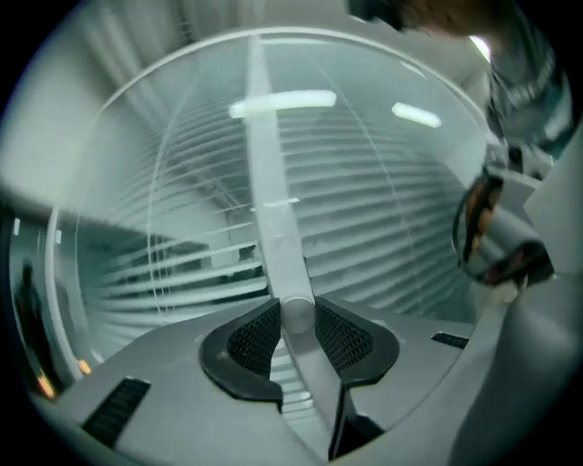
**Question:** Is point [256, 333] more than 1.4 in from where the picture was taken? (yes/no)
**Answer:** Yes

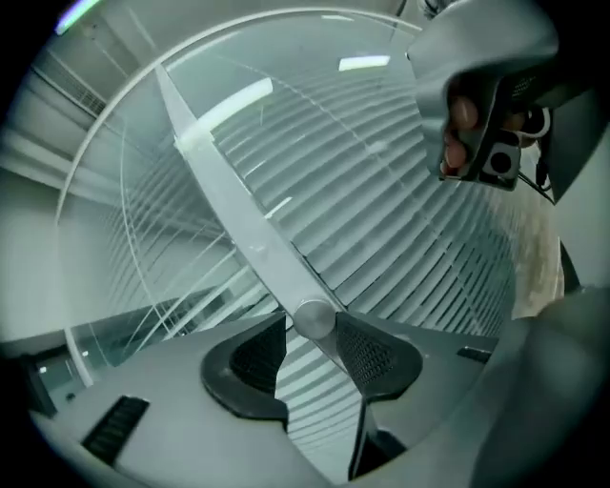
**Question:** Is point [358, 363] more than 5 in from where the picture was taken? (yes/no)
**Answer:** No

